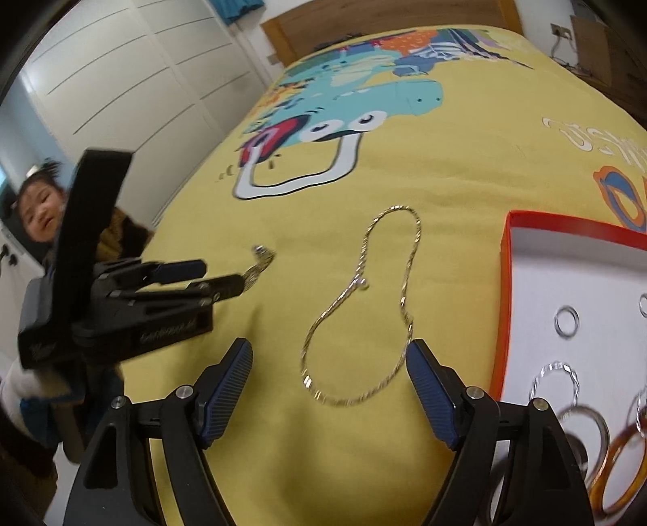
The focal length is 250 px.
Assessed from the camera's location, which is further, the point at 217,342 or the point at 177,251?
the point at 177,251

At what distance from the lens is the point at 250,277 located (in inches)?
9.99

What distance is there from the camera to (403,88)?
16.00 inches

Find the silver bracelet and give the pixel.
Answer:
[259,259]

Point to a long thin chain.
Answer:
(360, 281)

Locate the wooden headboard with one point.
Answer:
[384, 21]

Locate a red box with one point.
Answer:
(505, 304)

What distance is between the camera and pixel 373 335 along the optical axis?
165mm

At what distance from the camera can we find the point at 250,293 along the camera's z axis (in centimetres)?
24.2

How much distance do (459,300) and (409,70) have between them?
0.698m

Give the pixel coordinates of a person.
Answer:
(37,210)

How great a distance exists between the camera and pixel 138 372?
0.877ft

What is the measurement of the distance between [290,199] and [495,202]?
0.229 m

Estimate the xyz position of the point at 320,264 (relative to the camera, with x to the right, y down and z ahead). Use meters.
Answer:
(-0.008, -0.011, 0.219)

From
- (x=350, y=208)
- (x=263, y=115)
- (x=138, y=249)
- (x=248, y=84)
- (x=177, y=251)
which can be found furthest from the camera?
(x=248, y=84)

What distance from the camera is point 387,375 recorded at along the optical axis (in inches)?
5.76

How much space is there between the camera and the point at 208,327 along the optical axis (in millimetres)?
131

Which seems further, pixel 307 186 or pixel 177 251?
pixel 177 251

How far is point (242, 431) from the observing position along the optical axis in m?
0.165

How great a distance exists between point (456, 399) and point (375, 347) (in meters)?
0.091

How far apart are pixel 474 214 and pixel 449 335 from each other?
0.334 feet

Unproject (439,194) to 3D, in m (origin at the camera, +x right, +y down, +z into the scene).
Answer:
(0.098, -0.073, 0.199)
